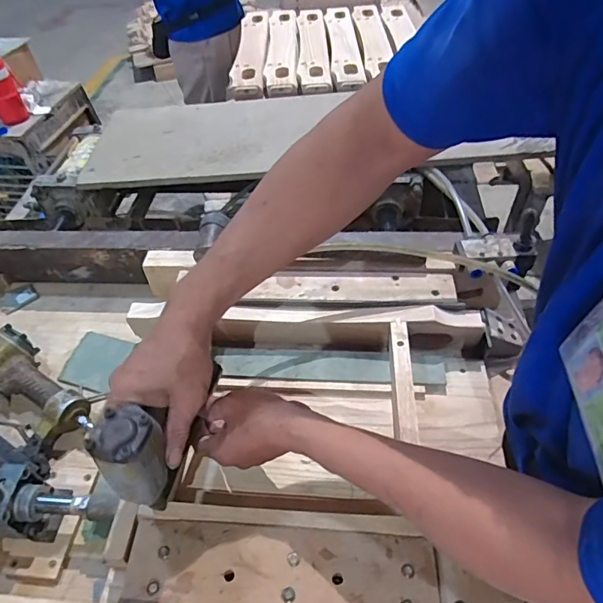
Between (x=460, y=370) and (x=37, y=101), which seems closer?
(x=460, y=370)

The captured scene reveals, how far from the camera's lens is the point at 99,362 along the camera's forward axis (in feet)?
2.197

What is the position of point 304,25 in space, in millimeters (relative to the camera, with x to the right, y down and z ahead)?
(8, -726, 1277)

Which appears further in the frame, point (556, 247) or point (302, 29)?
point (302, 29)

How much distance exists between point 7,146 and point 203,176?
1.581 m

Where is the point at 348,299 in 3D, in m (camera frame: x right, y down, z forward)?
(0.065, -0.001, 0.652)

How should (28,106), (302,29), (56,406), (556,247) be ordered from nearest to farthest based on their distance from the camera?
(556,247), (56,406), (302,29), (28,106)

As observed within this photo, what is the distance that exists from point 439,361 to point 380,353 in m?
0.079

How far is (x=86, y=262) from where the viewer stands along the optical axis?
768mm

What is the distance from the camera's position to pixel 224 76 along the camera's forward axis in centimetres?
173.6

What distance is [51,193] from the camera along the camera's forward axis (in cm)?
86.9

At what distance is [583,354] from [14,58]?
2492mm

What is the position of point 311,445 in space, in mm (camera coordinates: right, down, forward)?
(9, 130, 410)

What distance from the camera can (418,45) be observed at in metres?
0.358

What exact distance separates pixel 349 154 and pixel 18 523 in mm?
510

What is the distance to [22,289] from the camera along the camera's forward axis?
802 mm

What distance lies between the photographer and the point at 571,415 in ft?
1.104

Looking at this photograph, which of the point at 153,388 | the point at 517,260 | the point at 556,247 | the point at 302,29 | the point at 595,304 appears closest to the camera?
the point at 595,304

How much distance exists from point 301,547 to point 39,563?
29.7 cm

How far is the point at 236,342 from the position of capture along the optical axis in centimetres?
66.0

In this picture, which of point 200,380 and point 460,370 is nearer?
point 200,380

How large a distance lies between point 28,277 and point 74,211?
156 millimetres

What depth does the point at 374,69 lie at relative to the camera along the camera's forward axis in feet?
3.429
